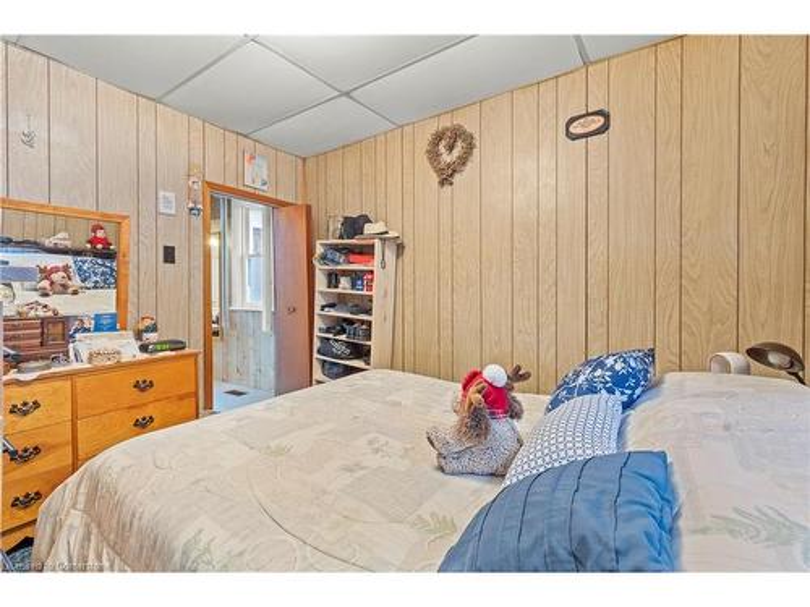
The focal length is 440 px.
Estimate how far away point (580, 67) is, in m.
2.01
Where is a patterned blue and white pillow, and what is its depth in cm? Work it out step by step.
Pixel: (569, 436)
Endpoints: (504, 479), (621, 405)
Size in pixels = √((621 − 504)² + (479 − 405)²) = 138 px
Real size ≈ 32.1 cm
Depth = focal length × real size / size in pixels = 440 × 32.1 / 138 = 102.3 cm
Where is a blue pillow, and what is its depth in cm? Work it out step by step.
Pixel: (575, 520)
Endpoints: (444, 557), (671, 500)
Size in pixels = √((671 − 444)² + (557 − 500)²) = 234 px
Real size ≈ 36.9 cm
Depth = focal length × real size / size in pixels = 440 × 36.9 / 234 = 69.4 cm
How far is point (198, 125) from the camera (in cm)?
252.8
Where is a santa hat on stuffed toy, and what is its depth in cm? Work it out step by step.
Pixel: (491, 389)
Endpoints: (477, 369), (507, 415)
Size in pixels = √((507 − 477)² + (415 − 369)²) = 55 px
Real size ≈ 15.2 cm
Depth = focal length × real size / size in pixels = 440 × 15.2 / 55 = 121.6 cm
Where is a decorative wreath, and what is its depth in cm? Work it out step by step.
Pixel: (449, 152)
Endpoints: (439, 186), (459, 125)
Size in pixels = √((459 − 439)² + (186 − 125)²) = 64 px
Real size ≈ 35.9 cm
Depth = focal length × real size / size in pixels = 440 × 35.9 / 64 = 246.8 cm
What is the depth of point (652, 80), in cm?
184.7
